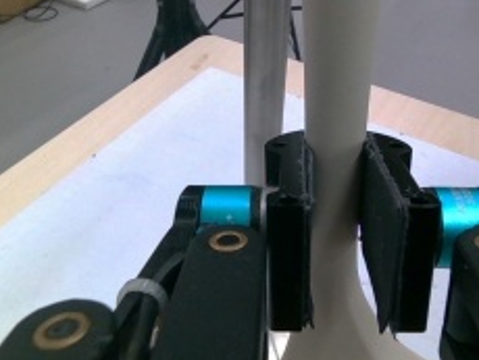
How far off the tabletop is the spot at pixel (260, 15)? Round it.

Its height is 0.23 metres.

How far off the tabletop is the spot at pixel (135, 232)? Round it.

Its height is 0.00 metres.

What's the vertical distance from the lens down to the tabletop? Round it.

The camera is at 0.31 metres.

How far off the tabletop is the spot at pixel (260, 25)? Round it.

Its height is 0.23 metres.

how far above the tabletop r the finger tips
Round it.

The drop is 0.23 metres.

